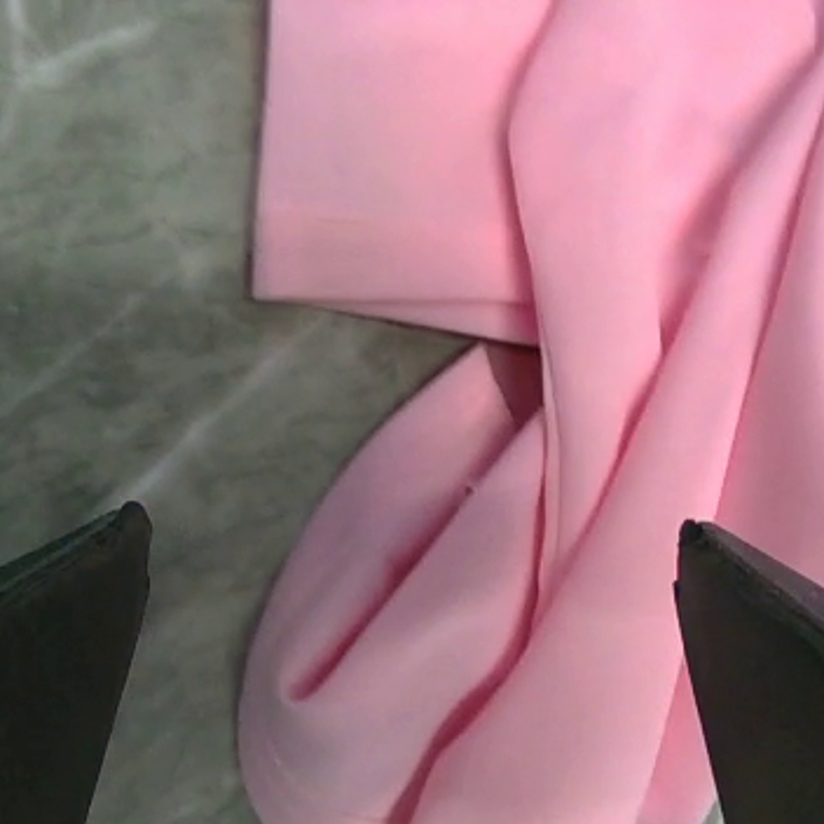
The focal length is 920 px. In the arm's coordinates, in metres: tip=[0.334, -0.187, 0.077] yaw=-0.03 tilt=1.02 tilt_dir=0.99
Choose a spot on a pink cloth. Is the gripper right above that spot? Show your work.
Pink cloth: pixel (619, 158)
Going straight down, the gripper lands at: (230, 492)
Gap right in the image ≈ 0.075 m
Gap up in the image ≈ 0.075 m
Image right, in the arm's axes = (cos(yaw), sin(yaw)) = (cos(-0.03), sin(-0.03)) = (1.000, -0.030)
Image up, in the arm's axes = (-sin(yaw), cos(yaw)) = (0.030, 1.000)
Move = gap right × image right + gap up × image up = 0.075 × (1.000, -0.030) + 0.075 × (0.030, 1.000) = (0.077, 0.073) m
Target = tip + move = (0.334, -0.187) + (0.077, 0.073) = (0.411, -0.114) m
Length of the move = √(0.077² + 0.073²) = 0.106 m
Lined up (within 0.02 m)? 0.106 ≥ 0.02, so no
